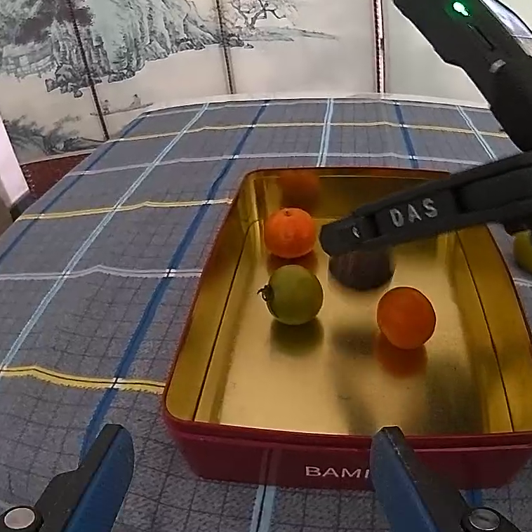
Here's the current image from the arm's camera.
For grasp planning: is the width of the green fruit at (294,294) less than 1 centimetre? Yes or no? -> No.
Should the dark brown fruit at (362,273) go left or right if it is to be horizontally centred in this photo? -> left
